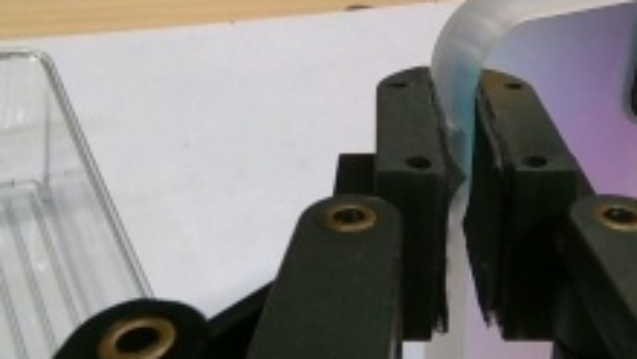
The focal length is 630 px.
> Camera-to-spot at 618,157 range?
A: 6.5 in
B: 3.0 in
A
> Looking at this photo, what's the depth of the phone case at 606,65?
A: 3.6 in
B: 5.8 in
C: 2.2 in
B
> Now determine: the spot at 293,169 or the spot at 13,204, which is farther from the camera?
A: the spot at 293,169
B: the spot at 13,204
A
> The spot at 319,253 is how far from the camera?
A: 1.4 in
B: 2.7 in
B
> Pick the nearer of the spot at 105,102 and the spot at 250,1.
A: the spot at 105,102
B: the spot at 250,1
A
